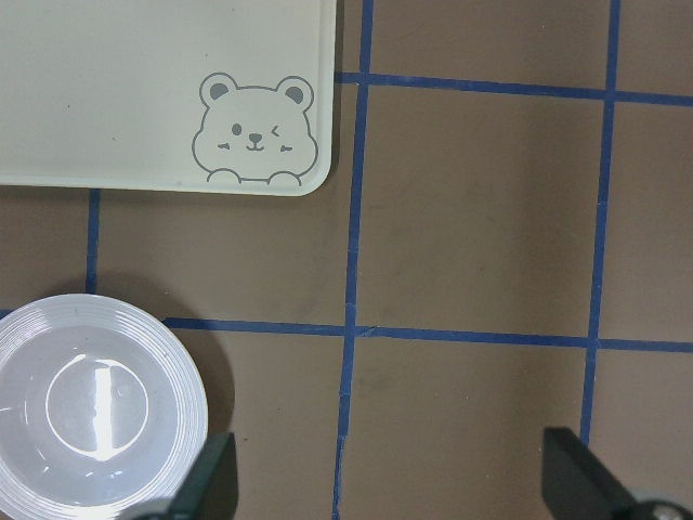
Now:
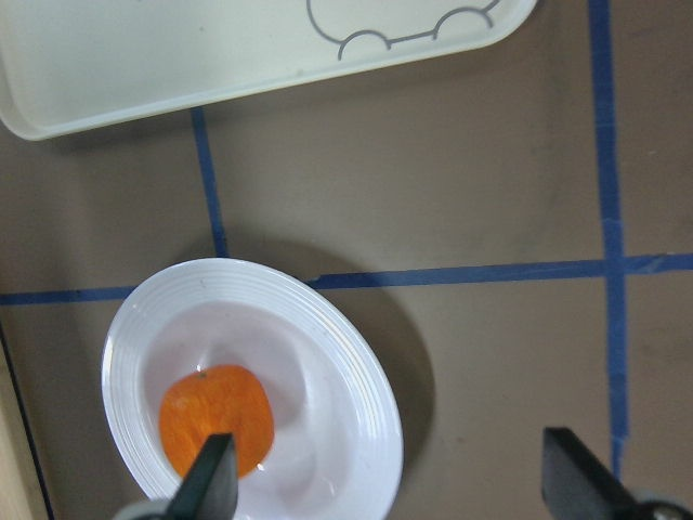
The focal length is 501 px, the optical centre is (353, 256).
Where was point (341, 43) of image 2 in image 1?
[210, 172]
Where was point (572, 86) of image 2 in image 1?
[338, 227]
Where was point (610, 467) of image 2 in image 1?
[336, 456]
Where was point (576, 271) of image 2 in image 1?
[329, 331]
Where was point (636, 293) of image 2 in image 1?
[359, 347]
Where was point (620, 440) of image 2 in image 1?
[343, 438]
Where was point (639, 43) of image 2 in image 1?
[372, 213]
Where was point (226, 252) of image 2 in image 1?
[95, 292]
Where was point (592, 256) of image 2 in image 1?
[338, 323]
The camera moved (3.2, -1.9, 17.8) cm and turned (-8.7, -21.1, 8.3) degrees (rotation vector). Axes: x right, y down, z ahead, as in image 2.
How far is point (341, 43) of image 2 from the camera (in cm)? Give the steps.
Match in image 1: (210, 172)
Lens distortion: small
With the camera's turn undone = (210, 172) rotated by (8.7, 21.1, -8.3) degrees = (380, 104)
Parallax in y = 104 − 43 = 61 px
Pixels from centre = 104 − 256 = -152 px
Depth = (focal length × move down − pixels from centre × move ahead) ÷ parallax = (501 × (-1.9) − (-152) × 17.8) ÷ 61 = (-951.9 − (-2705.6)) ÷ 61 = 1753.7 ÷ 61 = 28.7 cm
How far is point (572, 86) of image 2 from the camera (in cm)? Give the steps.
Match in image 1: (338, 227)
Lens distortion: small
With the camera's turn undone = (338, 227) rotated by (8.7, 21.1, -8.3) degrees = (520, 133)
Parallax in x = 520 − 572 = -52 px
Pixels from centre = 520 − 353 = 167 px
Depth = (focal length × move right − pixels from centre × move ahead) ÷ parallax = (501 × 3.2 − 167 × 17.8) ÷ (-52) = (1603.2 − 2972.6) ÷ (-52) = -1369.4 ÷ (-52) = 26.3 cm
